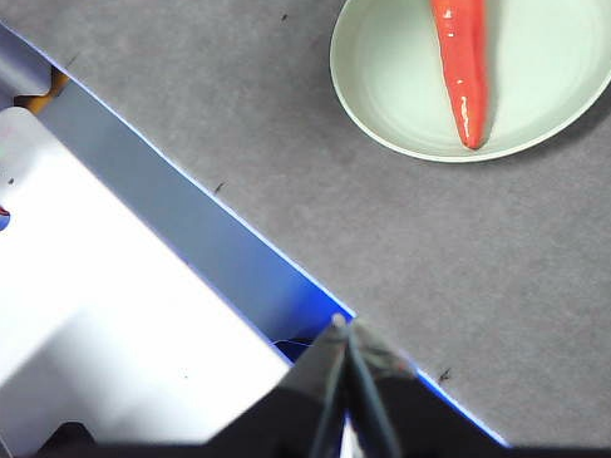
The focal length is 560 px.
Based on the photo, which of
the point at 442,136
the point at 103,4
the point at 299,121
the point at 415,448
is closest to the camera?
the point at 415,448

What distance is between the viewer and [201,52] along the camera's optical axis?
0.490 metres

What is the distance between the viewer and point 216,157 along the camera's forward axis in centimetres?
44.7

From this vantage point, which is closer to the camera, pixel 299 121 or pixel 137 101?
pixel 299 121

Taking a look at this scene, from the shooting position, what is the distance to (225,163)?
0.442 m

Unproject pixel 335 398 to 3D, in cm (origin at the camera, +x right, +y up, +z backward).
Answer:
(0.6, -3.2, -10.6)

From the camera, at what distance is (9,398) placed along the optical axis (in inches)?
17.26

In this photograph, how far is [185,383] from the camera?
0.411m

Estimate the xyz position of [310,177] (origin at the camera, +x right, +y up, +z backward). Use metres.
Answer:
(0.004, 0.038, -0.413)

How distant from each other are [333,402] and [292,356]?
29.1cm

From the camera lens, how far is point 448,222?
1.200 feet

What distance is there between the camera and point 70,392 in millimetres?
424

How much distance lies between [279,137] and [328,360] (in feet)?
1.119

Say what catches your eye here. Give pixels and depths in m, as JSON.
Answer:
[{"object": "green plate", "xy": [552, 50], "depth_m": 0.375}, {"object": "carrot", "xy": [462, 38], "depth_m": 0.369}]

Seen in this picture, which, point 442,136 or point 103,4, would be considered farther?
point 103,4

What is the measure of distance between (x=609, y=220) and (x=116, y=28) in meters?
0.448

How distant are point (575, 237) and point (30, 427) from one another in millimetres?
397

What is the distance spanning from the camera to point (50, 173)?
0.542 m
